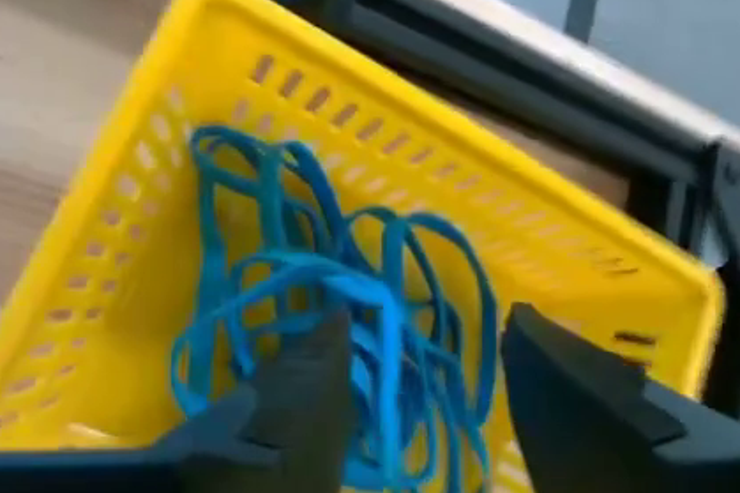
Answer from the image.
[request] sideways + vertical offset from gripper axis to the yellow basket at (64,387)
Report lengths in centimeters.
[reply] 8.5 cm left, 2.6 cm down
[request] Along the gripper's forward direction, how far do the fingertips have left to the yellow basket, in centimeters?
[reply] 1.6 cm
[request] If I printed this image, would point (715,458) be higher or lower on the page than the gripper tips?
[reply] lower
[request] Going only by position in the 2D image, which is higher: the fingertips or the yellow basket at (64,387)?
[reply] the fingertips
